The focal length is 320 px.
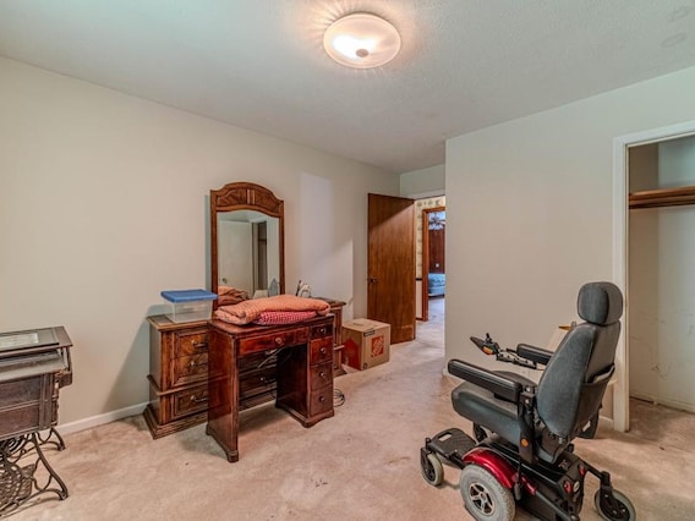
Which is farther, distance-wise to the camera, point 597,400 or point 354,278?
point 354,278

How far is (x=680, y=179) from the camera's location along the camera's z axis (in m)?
2.56

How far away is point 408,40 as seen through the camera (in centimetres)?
181

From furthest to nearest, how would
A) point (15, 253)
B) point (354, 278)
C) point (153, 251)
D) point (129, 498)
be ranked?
point (354, 278) > point (153, 251) > point (15, 253) > point (129, 498)

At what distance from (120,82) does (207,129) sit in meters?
0.68

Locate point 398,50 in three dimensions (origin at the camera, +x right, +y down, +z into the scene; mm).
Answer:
(295, -1200, 1835)

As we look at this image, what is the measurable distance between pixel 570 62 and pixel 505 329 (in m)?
2.12

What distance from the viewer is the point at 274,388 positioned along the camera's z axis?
2.85 meters

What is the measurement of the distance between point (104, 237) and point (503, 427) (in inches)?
115

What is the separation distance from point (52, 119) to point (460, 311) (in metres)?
3.65

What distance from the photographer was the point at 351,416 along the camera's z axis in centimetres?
256

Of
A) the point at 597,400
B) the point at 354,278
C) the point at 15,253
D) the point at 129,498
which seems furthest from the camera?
the point at 354,278

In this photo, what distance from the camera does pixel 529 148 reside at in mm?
2775

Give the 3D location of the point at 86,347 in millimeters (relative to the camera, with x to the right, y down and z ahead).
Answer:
(-1892, 636, 2455)

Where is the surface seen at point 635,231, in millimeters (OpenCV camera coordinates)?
(2614, -261, 2795)

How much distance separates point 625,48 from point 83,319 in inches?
156

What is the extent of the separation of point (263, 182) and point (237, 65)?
52.3 inches

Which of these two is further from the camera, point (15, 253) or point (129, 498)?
point (15, 253)

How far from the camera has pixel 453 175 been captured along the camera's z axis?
3.34m

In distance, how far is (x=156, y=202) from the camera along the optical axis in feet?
8.93

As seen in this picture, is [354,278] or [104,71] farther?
[354,278]

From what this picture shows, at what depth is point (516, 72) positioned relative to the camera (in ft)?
6.92

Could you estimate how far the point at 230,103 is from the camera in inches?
105
